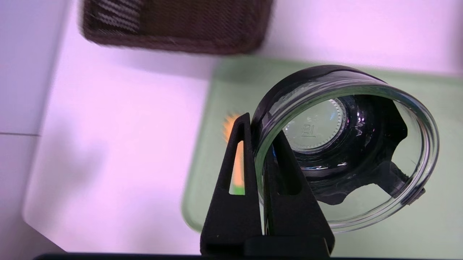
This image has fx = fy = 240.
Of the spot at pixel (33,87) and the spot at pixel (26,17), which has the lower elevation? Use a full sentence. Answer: The one that's lower is the spot at pixel (33,87).
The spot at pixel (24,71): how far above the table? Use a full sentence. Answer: Relative to the table, the height of the spot at pixel (24,71) is 4.7 centimetres.
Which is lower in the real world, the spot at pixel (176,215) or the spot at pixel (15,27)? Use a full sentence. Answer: Of the spot at pixel (176,215) and the spot at pixel (15,27), the spot at pixel (176,215) is lower.
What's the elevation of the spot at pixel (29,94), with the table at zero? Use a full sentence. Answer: The spot at pixel (29,94) is 2.7 centimetres above the table.
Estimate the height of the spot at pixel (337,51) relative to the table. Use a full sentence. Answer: The spot at pixel (337,51) is 0.0 centimetres above the table.
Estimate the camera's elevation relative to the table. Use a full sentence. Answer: The lens's height over the table is 32.2 centimetres.
